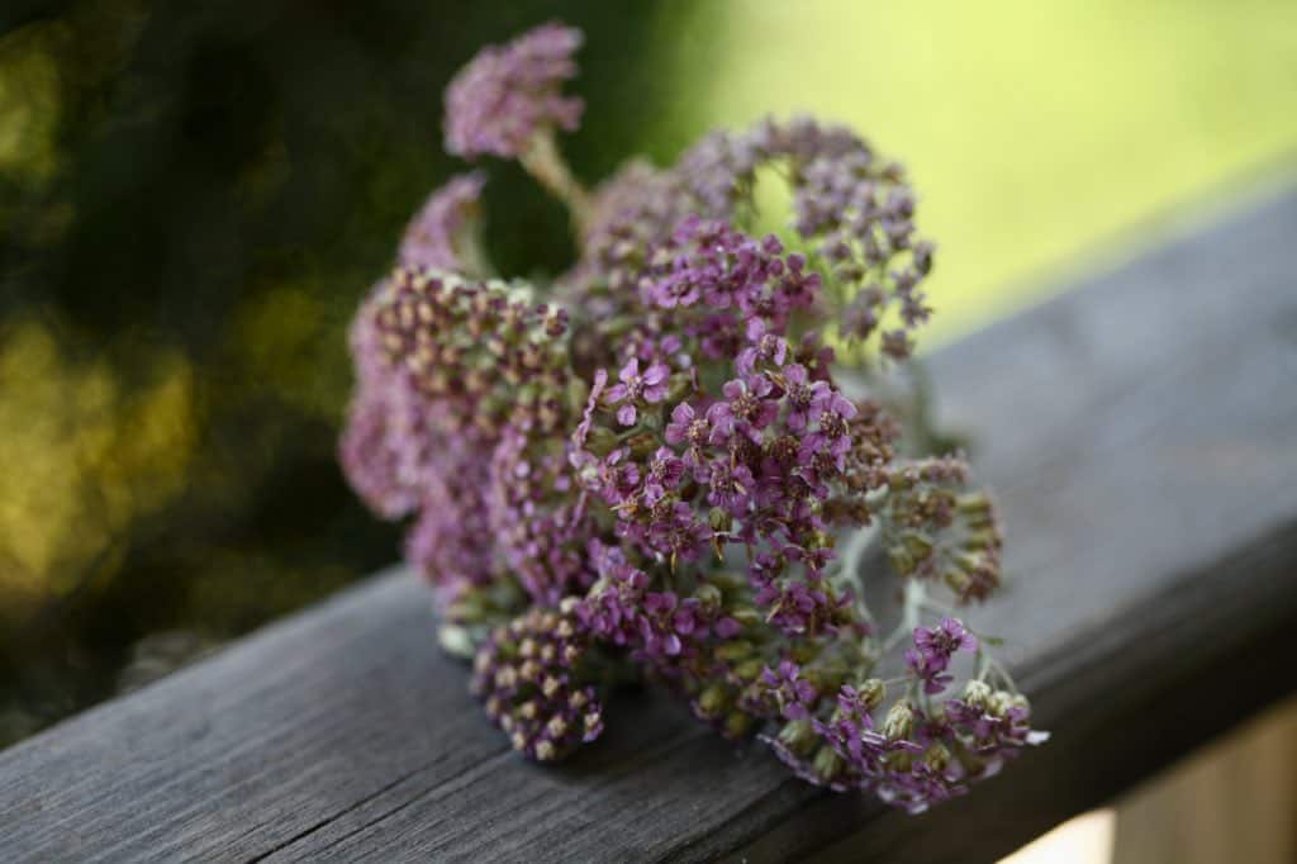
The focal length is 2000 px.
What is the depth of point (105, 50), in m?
0.434
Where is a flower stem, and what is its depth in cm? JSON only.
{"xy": [556, 176], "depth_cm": 33.7}
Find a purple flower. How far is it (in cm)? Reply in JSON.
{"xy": [514, 94], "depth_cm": 32.4}
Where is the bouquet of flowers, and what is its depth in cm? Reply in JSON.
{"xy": [685, 451], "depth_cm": 27.5}
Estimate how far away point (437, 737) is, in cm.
30.2
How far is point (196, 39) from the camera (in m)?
0.446
